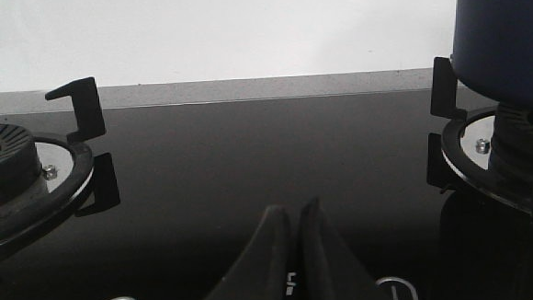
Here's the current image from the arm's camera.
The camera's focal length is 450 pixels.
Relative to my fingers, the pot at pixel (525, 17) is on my right.
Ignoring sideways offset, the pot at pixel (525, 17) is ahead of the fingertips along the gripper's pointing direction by 144 mm.
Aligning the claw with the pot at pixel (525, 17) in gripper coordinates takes 124 mm to the right and 33 mm up.
